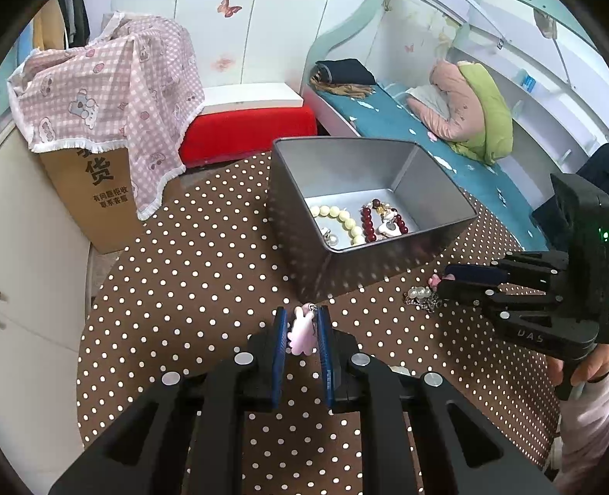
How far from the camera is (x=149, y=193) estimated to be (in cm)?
59.2

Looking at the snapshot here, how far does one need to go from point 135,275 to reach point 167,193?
2.784 ft

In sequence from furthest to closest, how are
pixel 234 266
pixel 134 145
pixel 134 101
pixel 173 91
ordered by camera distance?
pixel 173 91 > pixel 134 145 > pixel 134 101 > pixel 234 266

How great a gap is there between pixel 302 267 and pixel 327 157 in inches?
3.68

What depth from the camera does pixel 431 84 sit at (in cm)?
111.5

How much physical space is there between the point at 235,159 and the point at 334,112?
578 millimetres

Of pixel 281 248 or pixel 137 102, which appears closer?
pixel 281 248

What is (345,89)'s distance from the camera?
1.108 metres

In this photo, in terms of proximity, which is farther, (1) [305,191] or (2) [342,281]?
(1) [305,191]

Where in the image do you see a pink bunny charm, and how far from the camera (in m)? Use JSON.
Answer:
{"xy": [301, 330], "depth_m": 0.118}

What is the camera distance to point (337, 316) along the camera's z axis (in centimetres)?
16.4

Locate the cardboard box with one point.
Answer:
[96, 196]

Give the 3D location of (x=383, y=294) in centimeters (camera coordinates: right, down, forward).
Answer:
(6.3, 3.7, 18.0)

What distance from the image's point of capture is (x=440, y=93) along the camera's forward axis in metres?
1.071

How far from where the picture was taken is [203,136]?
99.7 centimetres

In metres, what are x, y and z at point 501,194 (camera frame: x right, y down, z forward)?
(1.114, -0.309, 0.990)

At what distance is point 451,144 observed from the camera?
1114 mm

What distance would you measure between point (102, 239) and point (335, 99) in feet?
4.342

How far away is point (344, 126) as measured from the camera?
3.380ft
